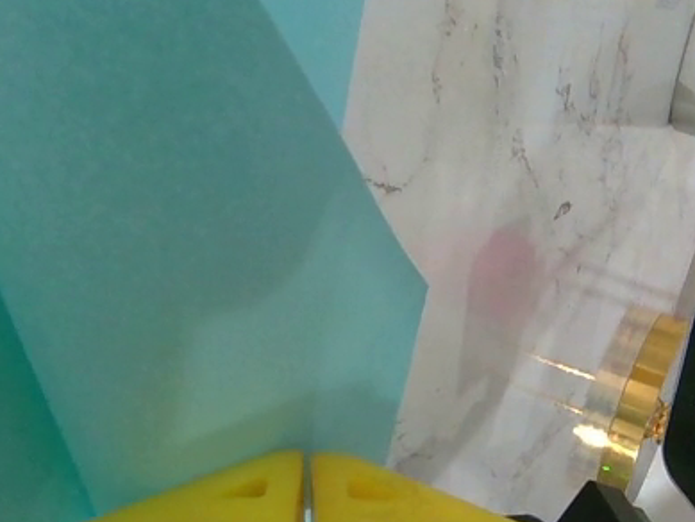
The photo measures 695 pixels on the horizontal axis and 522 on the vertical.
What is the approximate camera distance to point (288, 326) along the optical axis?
0.09 m

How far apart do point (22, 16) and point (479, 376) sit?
0.567 feet

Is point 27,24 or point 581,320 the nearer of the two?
point 27,24

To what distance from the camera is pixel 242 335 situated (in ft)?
0.28

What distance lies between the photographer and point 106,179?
0.229ft

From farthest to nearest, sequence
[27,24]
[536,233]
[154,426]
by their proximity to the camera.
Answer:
[536,233], [154,426], [27,24]

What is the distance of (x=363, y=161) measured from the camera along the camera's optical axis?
0.12m

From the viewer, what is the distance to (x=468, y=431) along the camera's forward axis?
0.21m

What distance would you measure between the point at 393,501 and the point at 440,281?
0.09 meters

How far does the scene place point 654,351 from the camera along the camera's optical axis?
485 mm

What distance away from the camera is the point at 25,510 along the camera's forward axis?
79mm

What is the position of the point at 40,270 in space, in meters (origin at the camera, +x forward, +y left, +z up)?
(0.068, 0.031, -0.001)

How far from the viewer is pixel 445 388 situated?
18.7cm

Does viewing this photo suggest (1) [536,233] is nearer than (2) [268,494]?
No

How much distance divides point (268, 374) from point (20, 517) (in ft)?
0.11

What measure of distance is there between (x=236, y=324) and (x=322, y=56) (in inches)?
1.68

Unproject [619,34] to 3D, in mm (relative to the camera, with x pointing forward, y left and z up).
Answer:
(228, -86, 72)

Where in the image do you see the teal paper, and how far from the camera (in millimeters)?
(90, 202), 69 millimeters
